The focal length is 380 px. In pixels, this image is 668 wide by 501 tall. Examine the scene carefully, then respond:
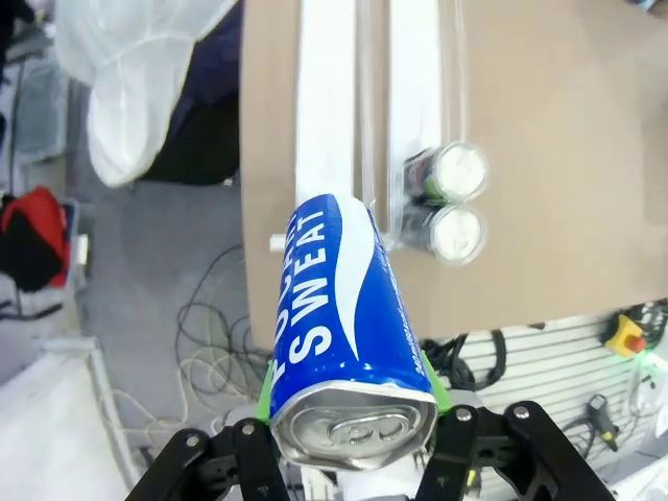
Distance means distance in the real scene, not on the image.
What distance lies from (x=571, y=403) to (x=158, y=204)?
1493mm

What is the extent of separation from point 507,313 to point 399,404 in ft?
1.567

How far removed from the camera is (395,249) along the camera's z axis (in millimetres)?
484

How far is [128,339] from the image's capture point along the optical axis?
139.1 cm

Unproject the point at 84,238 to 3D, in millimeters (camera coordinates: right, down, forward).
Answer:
(-971, -118, 1195)

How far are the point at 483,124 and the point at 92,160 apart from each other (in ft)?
2.995

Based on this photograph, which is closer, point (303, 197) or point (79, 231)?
point (303, 197)

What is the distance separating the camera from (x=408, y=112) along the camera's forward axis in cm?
45.0

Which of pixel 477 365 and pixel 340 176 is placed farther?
pixel 477 365

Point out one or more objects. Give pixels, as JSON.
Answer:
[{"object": "slim blue can", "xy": [339, 302]}, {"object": "white wire dispenser", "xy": [326, 116]}]

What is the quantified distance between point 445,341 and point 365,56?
489 mm

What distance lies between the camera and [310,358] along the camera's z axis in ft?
0.359

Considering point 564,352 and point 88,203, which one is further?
point 88,203

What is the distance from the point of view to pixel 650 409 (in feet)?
2.476

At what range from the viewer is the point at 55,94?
1085mm

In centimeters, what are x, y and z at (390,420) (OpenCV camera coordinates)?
(1.5, 4.6, 10.9)

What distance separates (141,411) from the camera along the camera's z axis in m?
1.441

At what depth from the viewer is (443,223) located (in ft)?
1.108
